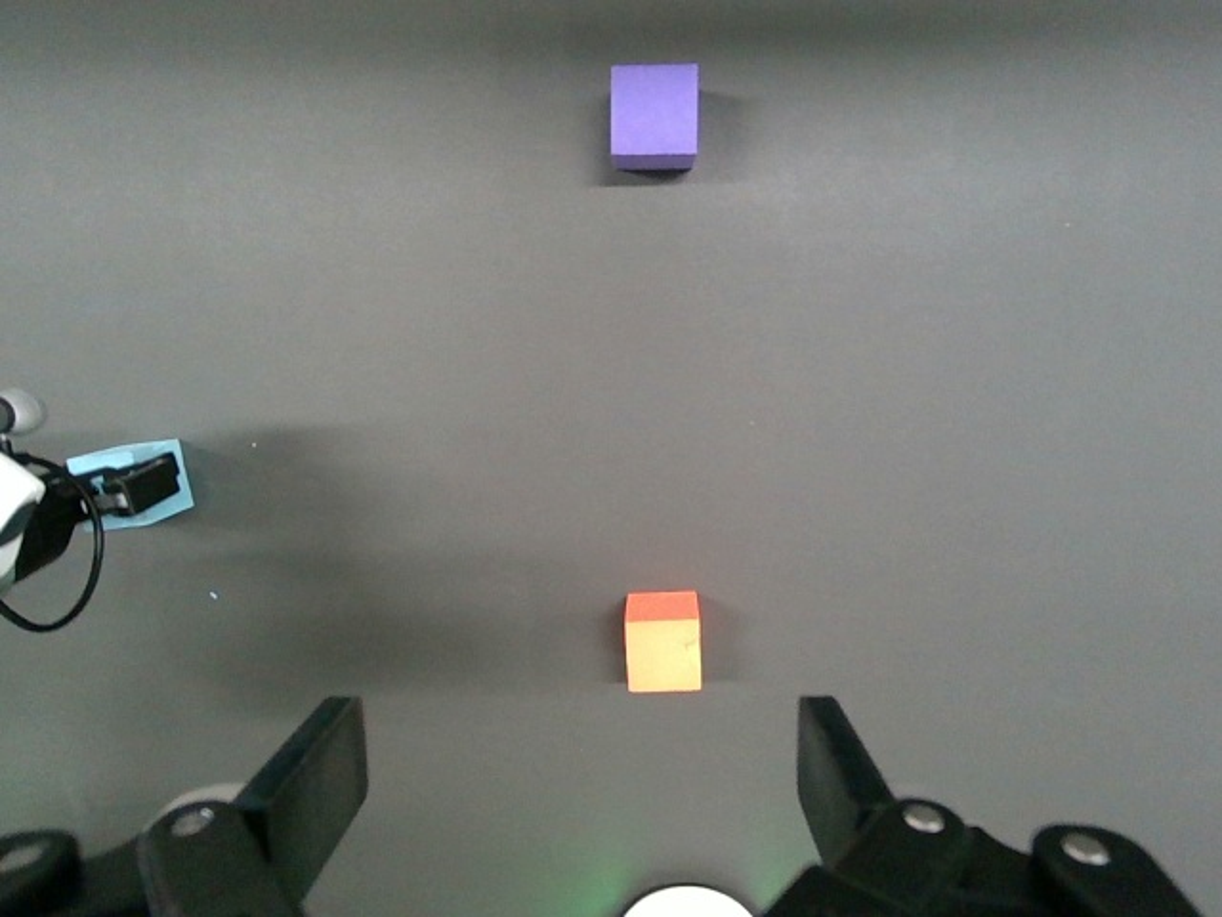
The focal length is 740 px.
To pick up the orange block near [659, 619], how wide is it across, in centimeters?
Roughly 5.9 centimeters.
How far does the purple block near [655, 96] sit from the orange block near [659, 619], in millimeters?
Roughly 397 millimeters.
